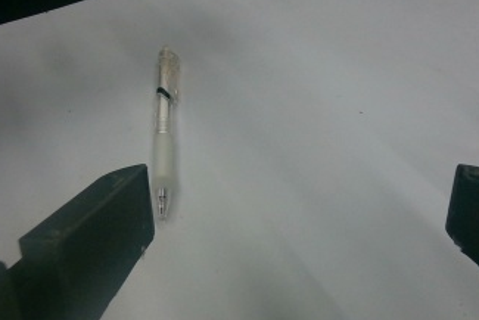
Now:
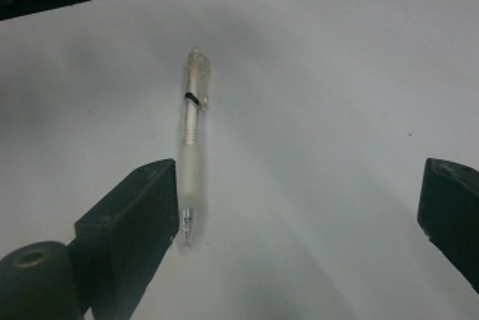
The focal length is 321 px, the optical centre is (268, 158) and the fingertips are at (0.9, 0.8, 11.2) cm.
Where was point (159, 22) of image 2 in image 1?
[131, 24]
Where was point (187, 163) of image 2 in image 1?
[160, 150]
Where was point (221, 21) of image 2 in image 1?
[189, 19]
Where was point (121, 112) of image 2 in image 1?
[99, 109]
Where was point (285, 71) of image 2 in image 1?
[250, 63]
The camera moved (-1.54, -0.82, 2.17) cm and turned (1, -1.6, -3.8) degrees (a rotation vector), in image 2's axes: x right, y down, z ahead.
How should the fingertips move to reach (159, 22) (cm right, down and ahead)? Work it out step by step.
Match in image 1: (131, 24)
Lens distortion: small
With the camera's turn undone = (131, 24) rotated by (-1, 1.6, 3.8) degrees = (151, 24)
Shift in x = 151 - 159 = -8 px, too small to triangulate
Estimated depth ≈ 26.5 cm
Right of the camera = (x - centre x) * depth / focal length = (159 - 268) * 26.5 / 321 = -9.0 cm
Down from the camera = (y - centre y) * depth / focal length = (22 - 158) * 26.5 / 321 = -11.2 cm
Offset = (right, down, depth) - fingertips = (-9.0, -11.2, 26.5) - (0.9, 0.8, 11.2) = (-9.9, -12.0, 15.3) cm
Between the fingers? no
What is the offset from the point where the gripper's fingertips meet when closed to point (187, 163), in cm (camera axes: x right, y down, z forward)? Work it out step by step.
Match in image 1: (160, 150)
Lens distortion: small
With the camera's turn undone = (160, 150) rotated by (-1, 1.6, 3.8) degrees = (171, 149)
Shift in x = 171 - 187 = -16 px
Pixels from centre = 171 - 268 = -97 px
Depth = (focal length * move right - pixels from centre * move ahead) / shift = (321 * (-1.54) - (-97) * 2.17) / (-16) = (-494.34 - (-210.49)) / (-16) = -283.85 / (-16) = 17.7 cm
Right of the camera = (x - centre x) * depth / focal length = (187 - 268) * 17.7 / 321 = -4.5 cm
Down from the camera = (y - centre y) * depth / focal length = (163 - 158) * 17.7 / 321 = 0.3 cm
Offset = (right, down, depth) - fingertips = (-4.5, 0.3, 17.7) - (0.9, 0.8, 11.2) = (-5.4, -0.5, 6.5) cm
Between the fingers? no
